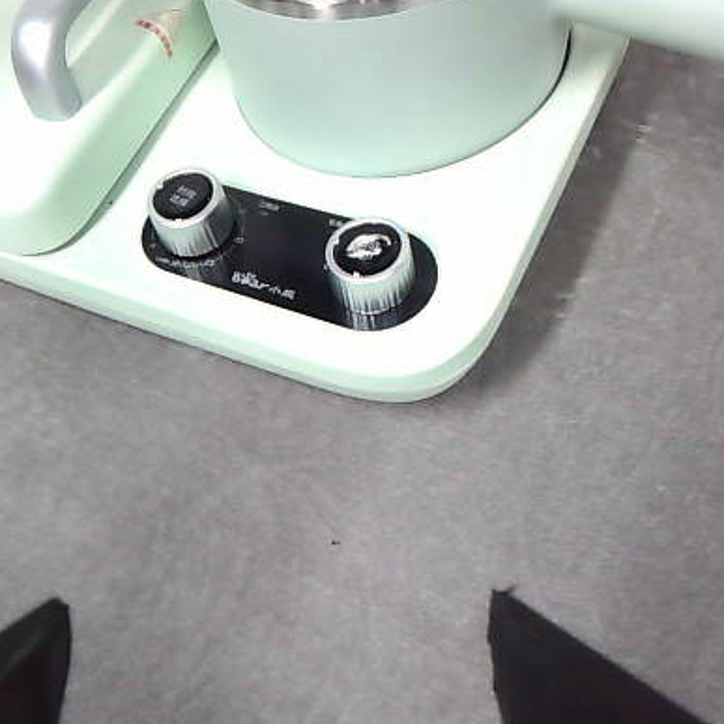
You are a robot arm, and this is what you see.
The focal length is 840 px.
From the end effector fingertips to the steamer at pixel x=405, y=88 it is 26.0 cm.
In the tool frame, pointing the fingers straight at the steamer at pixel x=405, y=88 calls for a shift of 4.9 cm to the right and 7.4 cm up.
